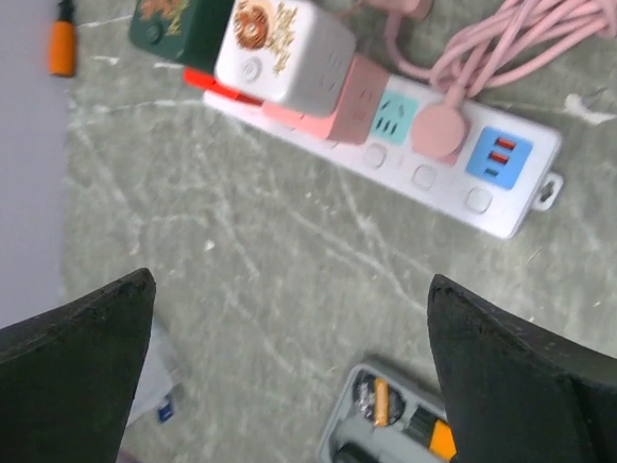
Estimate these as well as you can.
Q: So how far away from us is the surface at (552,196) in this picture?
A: Depth: 31.5 cm.
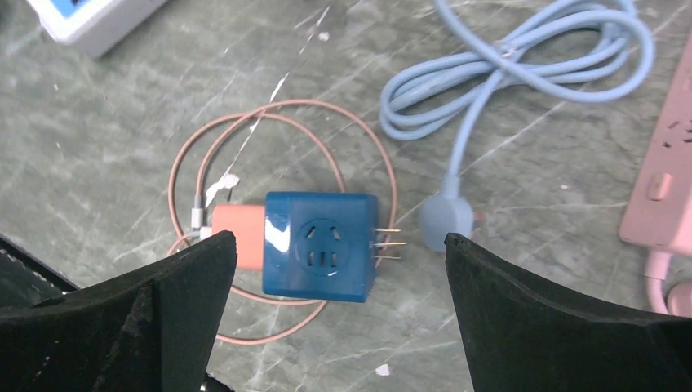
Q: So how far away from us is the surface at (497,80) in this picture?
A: Depth: 22.1 cm.
